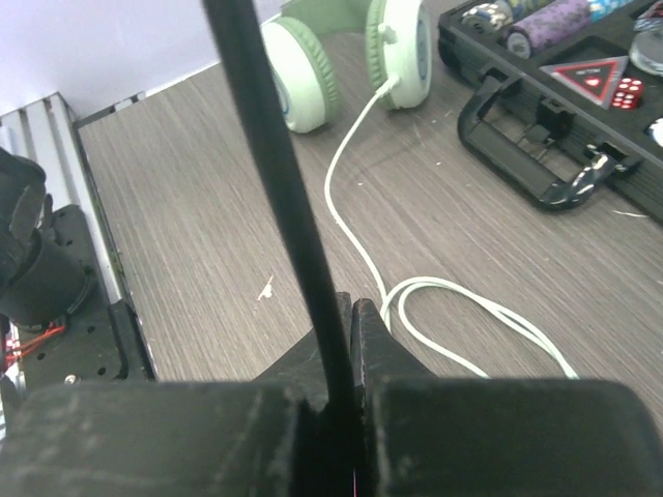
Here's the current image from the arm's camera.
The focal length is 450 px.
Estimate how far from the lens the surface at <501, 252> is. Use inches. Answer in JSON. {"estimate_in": 13.4}
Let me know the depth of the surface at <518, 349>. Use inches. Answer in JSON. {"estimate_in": 11.7}
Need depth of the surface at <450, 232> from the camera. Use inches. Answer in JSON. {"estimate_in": 14.1}
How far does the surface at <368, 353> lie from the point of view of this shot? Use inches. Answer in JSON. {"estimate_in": 3.7}
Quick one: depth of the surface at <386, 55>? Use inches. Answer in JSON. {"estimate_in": 14.8}
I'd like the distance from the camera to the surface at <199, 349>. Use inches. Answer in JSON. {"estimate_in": 13.5}
